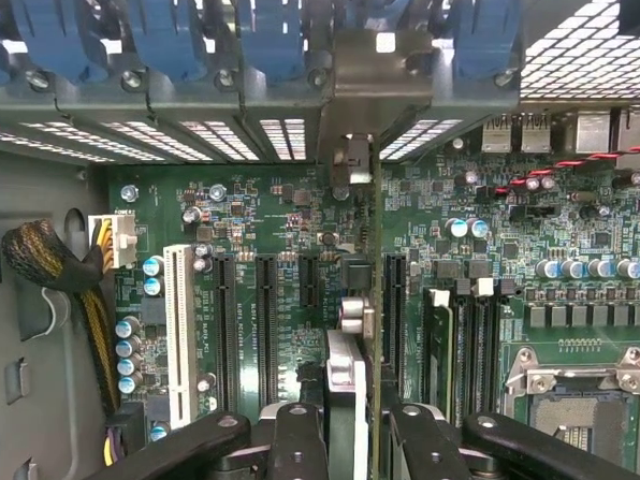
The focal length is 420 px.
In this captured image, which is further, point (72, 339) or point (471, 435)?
point (72, 339)

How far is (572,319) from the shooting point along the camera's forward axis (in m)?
0.202

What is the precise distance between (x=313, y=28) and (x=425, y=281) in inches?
5.67

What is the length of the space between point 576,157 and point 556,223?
36mm

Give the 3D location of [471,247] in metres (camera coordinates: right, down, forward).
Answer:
(0.074, 0.004, 0.206)

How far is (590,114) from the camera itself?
175 mm

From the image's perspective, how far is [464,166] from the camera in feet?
0.666

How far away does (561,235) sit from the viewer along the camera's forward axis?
8.11 inches

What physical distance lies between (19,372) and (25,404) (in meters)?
0.013

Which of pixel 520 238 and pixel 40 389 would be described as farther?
pixel 520 238

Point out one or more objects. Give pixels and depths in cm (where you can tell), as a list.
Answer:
- thin gpu (377, 329)
- motherboard (258, 216): 20.3 cm

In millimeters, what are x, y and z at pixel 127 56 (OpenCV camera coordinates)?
(-41, -39, 90)

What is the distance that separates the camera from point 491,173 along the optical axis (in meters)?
0.203

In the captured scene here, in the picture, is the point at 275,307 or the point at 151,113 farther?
the point at 275,307

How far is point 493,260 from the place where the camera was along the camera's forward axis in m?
0.206

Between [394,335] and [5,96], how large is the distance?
17.0cm

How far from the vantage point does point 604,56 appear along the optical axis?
0.401ft

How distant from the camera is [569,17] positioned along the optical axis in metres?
0.096
